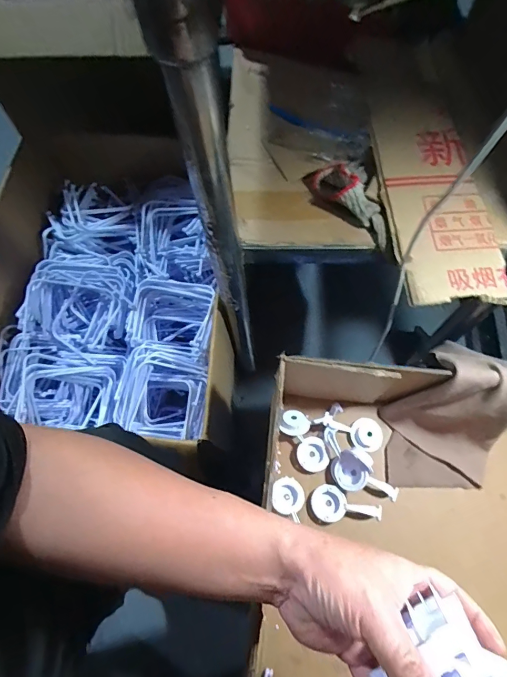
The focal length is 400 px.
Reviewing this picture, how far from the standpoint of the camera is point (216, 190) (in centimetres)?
34.9

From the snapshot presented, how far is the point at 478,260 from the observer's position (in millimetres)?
428

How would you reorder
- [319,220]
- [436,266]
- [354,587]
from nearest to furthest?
[354,587] → [436,266] → [319,220]

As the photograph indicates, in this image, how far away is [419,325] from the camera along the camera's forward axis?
83.0 cm

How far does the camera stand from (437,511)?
48.9cm

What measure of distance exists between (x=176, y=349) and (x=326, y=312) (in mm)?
351

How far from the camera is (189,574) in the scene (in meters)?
0.273

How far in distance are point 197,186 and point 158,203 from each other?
0.425 meters

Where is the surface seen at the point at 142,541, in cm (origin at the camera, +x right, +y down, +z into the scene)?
(-7.6, 13.8, 27.4)

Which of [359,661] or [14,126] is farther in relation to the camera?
[14,126]

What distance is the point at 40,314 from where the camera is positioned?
0.672 m

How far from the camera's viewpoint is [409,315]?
2.750ft

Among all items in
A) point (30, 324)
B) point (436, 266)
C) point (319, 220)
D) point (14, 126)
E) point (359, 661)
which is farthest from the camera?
point (14, 126)

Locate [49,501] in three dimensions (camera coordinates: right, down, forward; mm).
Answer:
(-139, 111, 274)

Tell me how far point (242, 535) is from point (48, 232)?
703mm

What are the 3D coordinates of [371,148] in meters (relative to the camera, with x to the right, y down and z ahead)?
(0.139, -0.224, 0.475)

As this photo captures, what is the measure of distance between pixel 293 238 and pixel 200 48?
0.244m

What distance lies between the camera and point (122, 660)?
2.255 feet

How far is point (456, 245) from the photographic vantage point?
1.421 feet

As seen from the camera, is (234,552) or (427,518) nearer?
(234,552)

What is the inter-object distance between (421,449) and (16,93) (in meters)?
0.811

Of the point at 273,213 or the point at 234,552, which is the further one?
the point at 273,213

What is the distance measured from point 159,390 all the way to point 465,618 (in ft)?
1.908
